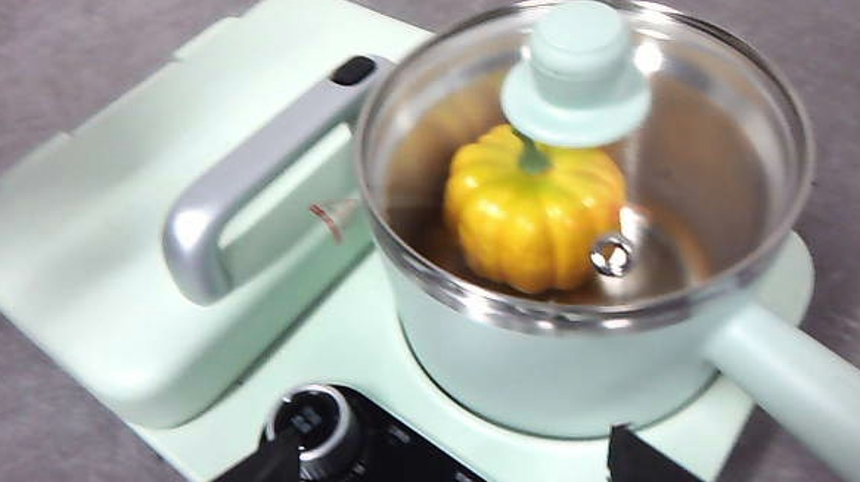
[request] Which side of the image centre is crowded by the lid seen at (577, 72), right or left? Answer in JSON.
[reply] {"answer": "right"}
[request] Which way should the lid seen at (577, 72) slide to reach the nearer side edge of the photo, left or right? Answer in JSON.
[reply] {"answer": "right"}
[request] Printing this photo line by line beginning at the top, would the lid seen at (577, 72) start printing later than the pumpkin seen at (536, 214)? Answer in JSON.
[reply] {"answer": "no"}
